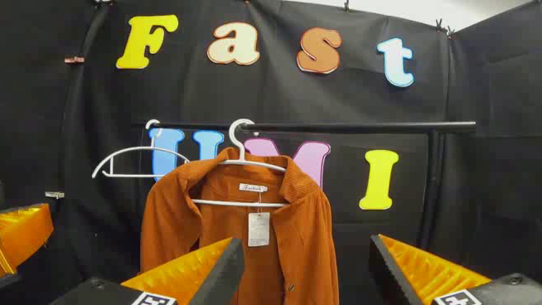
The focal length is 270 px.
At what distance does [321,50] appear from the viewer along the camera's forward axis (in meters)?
1.085

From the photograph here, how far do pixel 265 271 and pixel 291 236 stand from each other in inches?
4.87

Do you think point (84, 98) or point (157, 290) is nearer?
point (157, 290)

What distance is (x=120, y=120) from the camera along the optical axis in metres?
1.023

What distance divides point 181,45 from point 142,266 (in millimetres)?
997

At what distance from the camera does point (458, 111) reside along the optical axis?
104.1cm

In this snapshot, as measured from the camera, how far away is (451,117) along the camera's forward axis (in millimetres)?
1082

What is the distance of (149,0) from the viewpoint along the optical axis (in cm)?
103.3

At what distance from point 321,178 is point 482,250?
803 millimetres

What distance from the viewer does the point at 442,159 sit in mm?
1105

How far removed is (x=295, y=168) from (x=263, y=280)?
12.46 inches

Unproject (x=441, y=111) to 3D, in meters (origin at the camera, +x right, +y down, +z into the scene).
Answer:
(0.836, -0.209, 1.099)

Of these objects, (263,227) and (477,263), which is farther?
(477,263)

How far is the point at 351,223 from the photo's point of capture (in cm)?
106.6

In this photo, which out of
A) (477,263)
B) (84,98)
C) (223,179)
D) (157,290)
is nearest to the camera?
(157,290)

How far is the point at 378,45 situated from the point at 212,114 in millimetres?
854

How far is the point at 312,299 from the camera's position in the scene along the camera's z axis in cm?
54.3

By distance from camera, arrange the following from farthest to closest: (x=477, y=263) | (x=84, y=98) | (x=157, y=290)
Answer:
(x=84, y=98)
(x=477, y=263)
(x=157, y=290)

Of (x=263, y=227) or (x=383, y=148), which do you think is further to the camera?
(x=383, y=148)

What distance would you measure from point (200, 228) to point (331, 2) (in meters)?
1.299

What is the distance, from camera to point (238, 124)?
529 millimetres

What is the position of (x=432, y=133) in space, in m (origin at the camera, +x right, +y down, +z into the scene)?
(0.210, -0.022, 0.301)

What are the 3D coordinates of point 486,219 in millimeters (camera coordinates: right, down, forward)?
(858, 355, 791)
